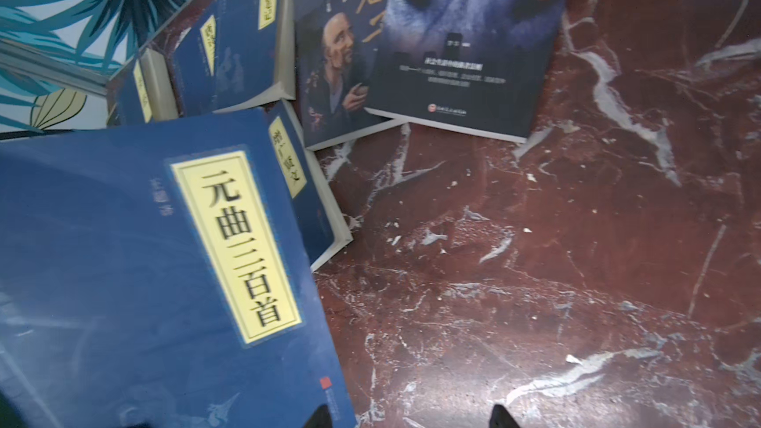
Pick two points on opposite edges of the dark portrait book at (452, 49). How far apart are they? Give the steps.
Physical size ≈ 14.5 cm
Edge pixels: (380, 35), (546, 68)
Apparent size = √((546 − 380)² + (68 − 35)²) = 169 px
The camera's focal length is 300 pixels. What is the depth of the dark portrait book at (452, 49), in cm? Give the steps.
Depth = focal length × physical size ÷ apparent size = 300 × 14.5 ÷ 169 = 25.7 cm
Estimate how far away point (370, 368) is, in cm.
32.0
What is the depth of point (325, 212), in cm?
31.5
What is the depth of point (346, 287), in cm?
33.2
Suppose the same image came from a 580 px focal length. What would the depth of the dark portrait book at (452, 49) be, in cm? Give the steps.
Depth = focal length × physical size ÷ apparent size = 580 × 14.5 ÷ 169 = 49.8 cm
